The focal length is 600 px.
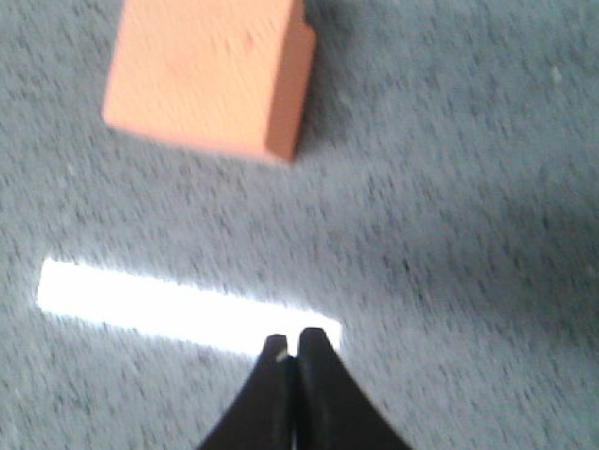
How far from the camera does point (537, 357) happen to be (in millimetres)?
254

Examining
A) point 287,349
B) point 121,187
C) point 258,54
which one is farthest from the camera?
point 121,187

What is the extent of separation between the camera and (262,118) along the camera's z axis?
0.206m

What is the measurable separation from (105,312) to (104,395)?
0.124ft

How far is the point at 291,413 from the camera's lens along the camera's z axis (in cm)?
8.7

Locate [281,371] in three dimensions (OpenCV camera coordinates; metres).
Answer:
(-0.003, 0.023, 0.096)

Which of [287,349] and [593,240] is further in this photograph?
[593,240]

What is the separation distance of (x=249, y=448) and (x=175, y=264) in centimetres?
20.5

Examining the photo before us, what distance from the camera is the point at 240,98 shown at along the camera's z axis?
207 millimetres

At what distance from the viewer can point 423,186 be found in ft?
0.852

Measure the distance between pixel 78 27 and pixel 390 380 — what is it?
21.4 cm

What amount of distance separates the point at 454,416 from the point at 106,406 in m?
0.155

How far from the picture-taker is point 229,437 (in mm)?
78

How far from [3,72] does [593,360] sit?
29.2cm

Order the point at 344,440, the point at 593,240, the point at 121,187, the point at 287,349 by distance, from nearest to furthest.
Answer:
the point at 344,440 → the point at 287,349 → the point at 593,240 → the point at 121,187

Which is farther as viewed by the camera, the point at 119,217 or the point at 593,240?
the point at 119,217

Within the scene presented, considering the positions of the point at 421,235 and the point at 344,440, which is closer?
the point at 344,440

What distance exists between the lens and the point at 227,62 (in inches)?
8.16

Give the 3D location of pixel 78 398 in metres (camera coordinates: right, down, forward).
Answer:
(-0.102, 0.080, 0.280)

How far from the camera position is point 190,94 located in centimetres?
20.9

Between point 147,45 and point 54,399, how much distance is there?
6.73 inches

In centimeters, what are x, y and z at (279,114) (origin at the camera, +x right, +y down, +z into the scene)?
(-0.8, -4.1, 22.4)

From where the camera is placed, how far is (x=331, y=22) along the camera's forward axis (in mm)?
264
